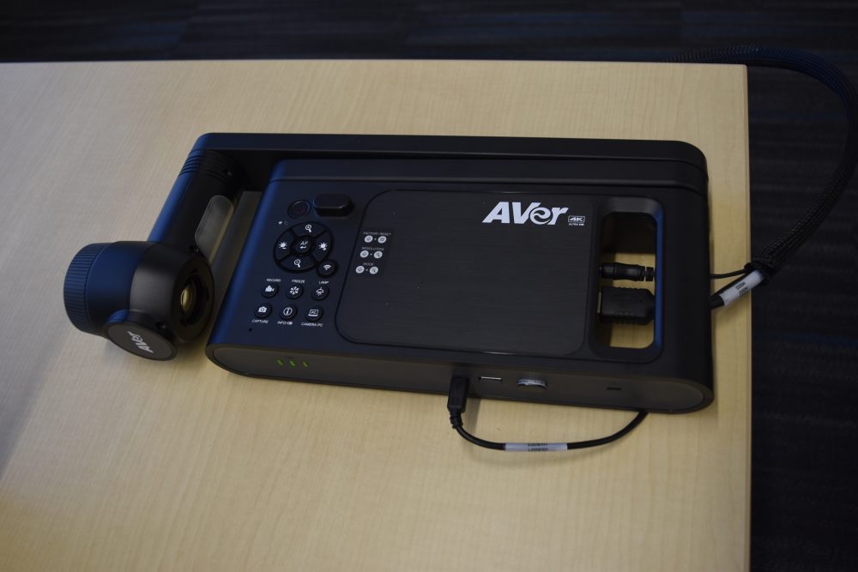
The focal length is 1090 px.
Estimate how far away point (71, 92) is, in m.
0.80
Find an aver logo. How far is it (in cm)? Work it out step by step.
Location: (525, 214)
Endpoints: (483, 219), (568, 209)
Apparent size = sqrt((568 - 483)^2 + (219 - 209)^2) = 86 px
Actual size ≈ 4.8 cm
Depth = focal length * actual size / apparent size = 1090 * 4.8 / 86 = 60.8 cm
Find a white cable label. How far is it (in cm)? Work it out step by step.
Location: (534, 447)
Endpoints: (504, 447), (565, 447)
Apparent size = 565 - 504 = 61 px
Actual size ≈ 3.3 cm
Depth = focal length * actual size / apparent size = 1090 * 3.3 / 61 = 59.0 cm
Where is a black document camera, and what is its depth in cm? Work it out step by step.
Location: (425, 267)
Endpoints: (75, 257), (703, 273)
Apparent size = sqrt((703 - 75)^2 + (273 - 257)^2) = 628 px
Actual size ≈ 35.3 cm
Depth = focal length * actual size / apparent size = 1090 * 35.3 / 628 = 61.3 cm
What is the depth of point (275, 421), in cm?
62.2
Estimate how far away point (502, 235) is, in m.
0.61
